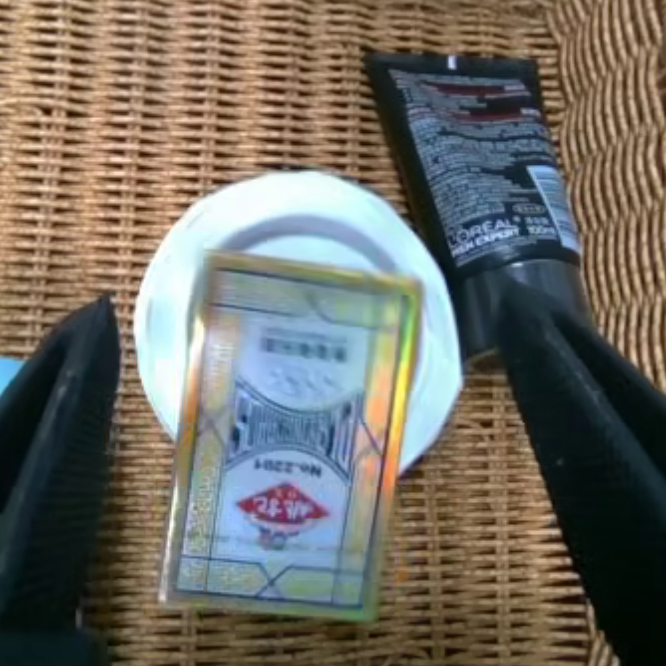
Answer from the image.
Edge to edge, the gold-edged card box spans 62 millimeters.
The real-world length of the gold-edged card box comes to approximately 95 millimeters.
